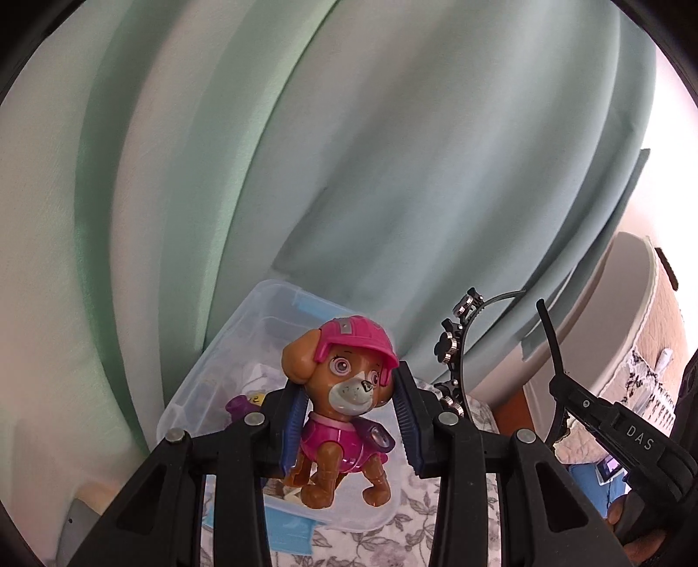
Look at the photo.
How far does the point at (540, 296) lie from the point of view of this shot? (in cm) About 39.4cm.
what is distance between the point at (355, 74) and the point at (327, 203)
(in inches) About 7.6in.
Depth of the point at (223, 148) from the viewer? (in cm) About 24.8cm.
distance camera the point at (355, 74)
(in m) About 0.256m.
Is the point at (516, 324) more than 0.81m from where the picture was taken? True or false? False.
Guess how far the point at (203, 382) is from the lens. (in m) About 0.223m.
